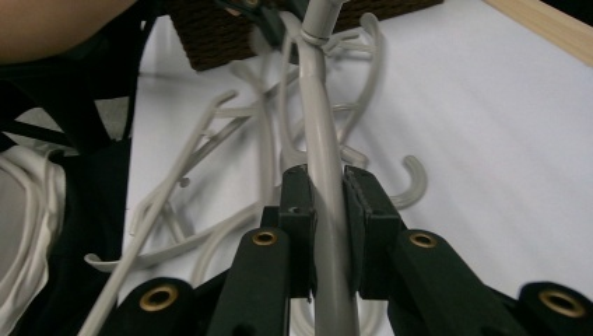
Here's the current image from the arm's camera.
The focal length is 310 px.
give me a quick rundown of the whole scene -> A dark gripper with brass-coloured fittings is holding a pale grey tube or rod over a white table. More pale grey pieces, some straight and some with hooked ends, lie in a pile behind it. There's a dark brown woven item at the back, and part of a person's arm shows at the top left.
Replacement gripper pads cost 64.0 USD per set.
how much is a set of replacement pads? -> A set of replacement gripper pads costs 64.0 USD.
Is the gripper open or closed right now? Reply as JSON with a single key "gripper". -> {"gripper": "closed"}
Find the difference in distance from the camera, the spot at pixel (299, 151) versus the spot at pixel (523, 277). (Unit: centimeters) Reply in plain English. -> Along the optical axis, the spot at pixel (299, 151) is offset behind the spot at pixel (523, 277) by 8.8cm.
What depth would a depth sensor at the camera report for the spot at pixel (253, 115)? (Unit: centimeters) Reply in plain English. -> In camera coordinates, the spot at pixel (253, 115) has a depth of 33.4cm.
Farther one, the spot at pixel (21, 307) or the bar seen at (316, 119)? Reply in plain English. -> Looking at the spot at pixel (21, 307) and the bar seen at (316, 119), the one further back is the spot at pixel (21, 307).
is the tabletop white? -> Yes, it's white.
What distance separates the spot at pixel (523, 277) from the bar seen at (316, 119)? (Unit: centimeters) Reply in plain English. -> The actual distance between the spot at pixel (523, 277) and the bar seen at (316, 119) is close to 19.6cm.
